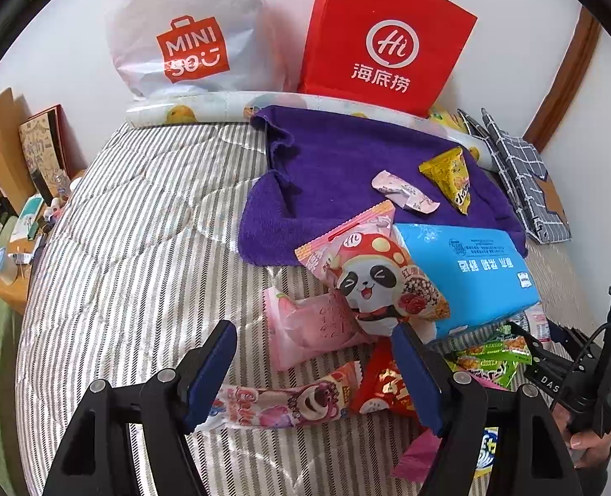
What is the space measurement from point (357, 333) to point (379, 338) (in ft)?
0.054

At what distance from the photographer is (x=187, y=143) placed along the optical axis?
0.926 ft

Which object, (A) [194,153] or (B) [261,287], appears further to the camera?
(A) [194,153]

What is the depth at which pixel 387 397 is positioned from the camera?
13.4 cm

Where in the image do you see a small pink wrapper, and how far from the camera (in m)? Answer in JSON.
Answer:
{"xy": [400, 191], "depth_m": 0.259}

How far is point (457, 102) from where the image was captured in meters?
0.467

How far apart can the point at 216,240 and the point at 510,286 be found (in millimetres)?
253

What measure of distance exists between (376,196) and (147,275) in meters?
0.238

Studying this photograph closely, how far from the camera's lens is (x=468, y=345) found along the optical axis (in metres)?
0.187

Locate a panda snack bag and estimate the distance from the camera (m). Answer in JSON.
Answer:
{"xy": [375, 282], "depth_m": 0.133}

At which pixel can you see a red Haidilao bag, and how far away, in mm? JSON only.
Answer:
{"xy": [388, 45], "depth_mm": 280}

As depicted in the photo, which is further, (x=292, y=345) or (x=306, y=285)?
(x=306, y=285)

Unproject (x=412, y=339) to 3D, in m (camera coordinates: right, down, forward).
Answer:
(0.042, 0.036, 0.091)

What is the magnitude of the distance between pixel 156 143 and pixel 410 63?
1.275 ft

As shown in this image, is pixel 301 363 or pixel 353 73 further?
pixel 353 73

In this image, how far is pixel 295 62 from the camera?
0.390 meters

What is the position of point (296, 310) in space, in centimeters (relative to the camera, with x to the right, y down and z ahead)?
(-0.5, 4.0, 15.9)

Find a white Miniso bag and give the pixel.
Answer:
[184,41]

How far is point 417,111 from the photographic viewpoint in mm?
372

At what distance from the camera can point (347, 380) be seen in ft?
0.466

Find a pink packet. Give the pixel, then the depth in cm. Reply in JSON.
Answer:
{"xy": [313, 329], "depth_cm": 15.6}

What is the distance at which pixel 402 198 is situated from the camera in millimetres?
259

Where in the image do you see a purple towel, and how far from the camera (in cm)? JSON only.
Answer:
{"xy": [343, 158], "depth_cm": 30.6}
